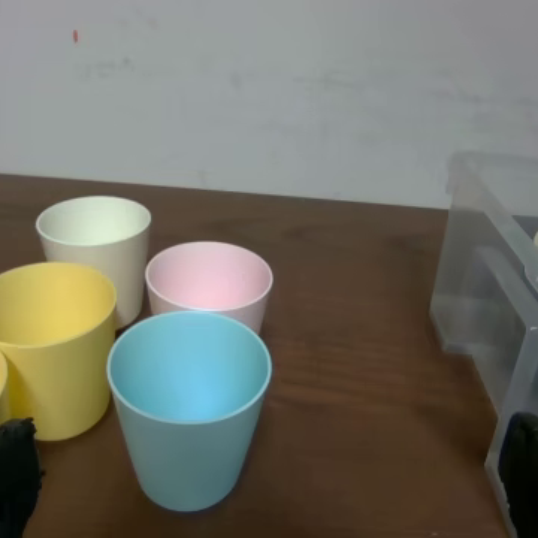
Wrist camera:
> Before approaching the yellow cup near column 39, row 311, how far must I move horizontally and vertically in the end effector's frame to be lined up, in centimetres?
It's 13.5 cm to the left and 8.1 cm down in the gripper's frame.
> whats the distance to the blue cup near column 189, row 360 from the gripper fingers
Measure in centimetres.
Approximately 18.2 cm.
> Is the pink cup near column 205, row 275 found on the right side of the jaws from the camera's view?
No.
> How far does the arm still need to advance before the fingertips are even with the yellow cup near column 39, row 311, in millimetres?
Roughly 184 mm.
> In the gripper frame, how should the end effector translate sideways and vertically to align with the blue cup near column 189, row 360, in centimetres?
The sideways and vertical offset from the gripper's axis to the blue cup near column 189, row 360 is 4.0 cm to the left and 9.3 cm down.
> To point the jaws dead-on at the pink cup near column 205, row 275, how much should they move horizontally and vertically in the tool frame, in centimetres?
The sideways and vertical offset from the gripper's axis to the pink cup near column 205, row 275 is 3.8 cm to the left and 7.8 cm down.
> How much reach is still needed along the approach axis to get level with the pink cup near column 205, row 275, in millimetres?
About 228 mm along the axis.
